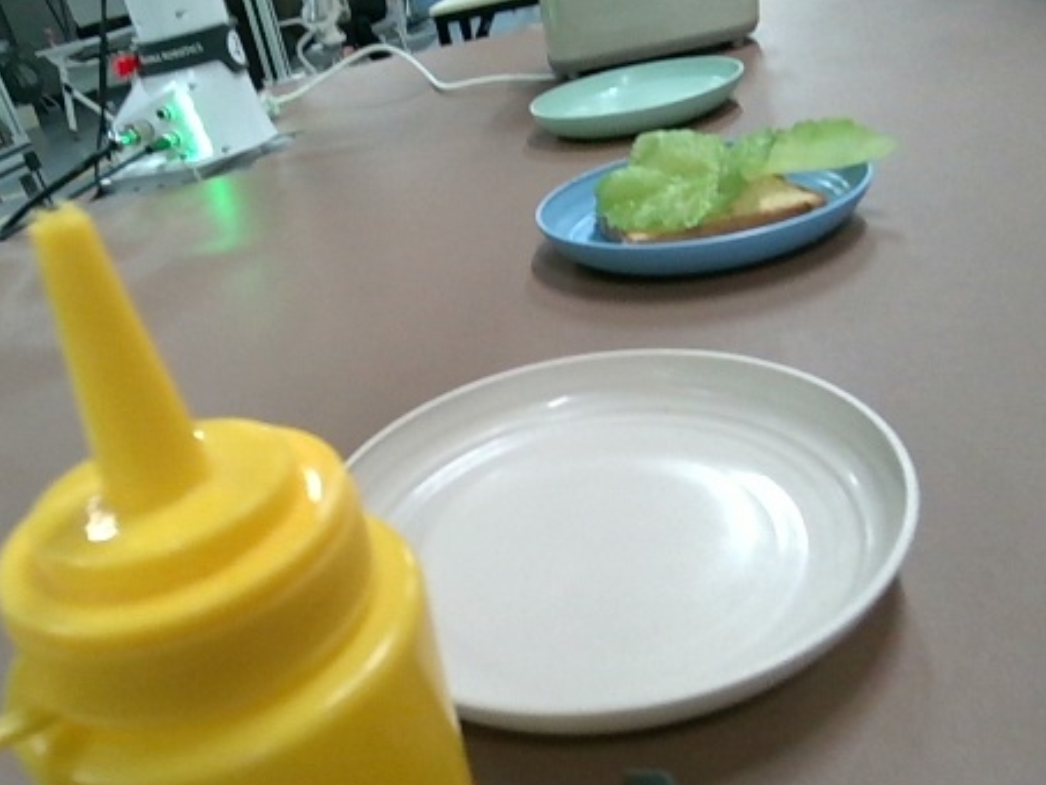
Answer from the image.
Query: I need the length of the nozzle at pixel (137, 425). In centimetres, please. Digits only.
Result: 2.7
